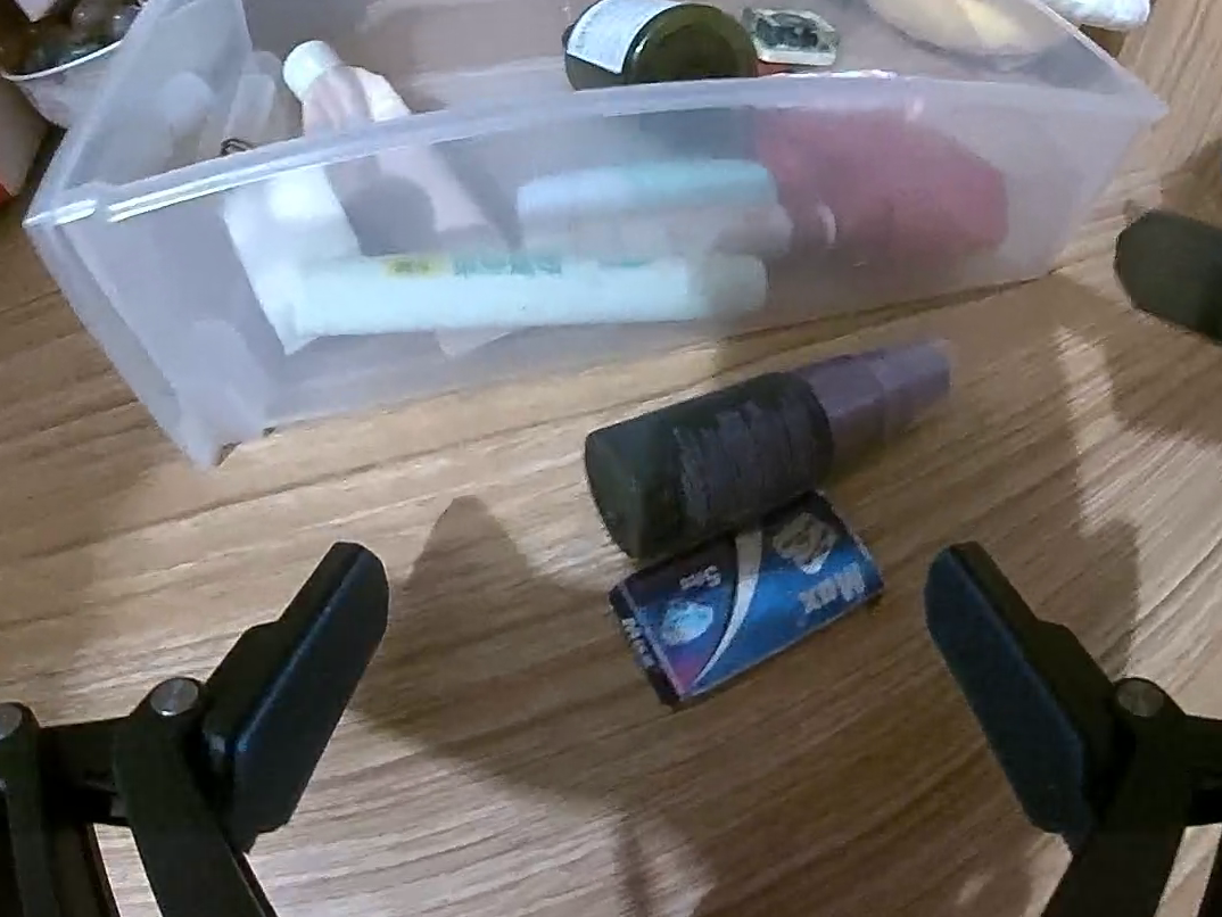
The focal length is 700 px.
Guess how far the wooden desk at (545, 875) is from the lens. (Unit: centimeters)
9.6 centimeters
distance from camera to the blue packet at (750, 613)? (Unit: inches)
4.9 inches
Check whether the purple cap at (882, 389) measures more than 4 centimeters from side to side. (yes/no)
no
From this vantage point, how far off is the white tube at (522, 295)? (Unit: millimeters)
136 millimeters
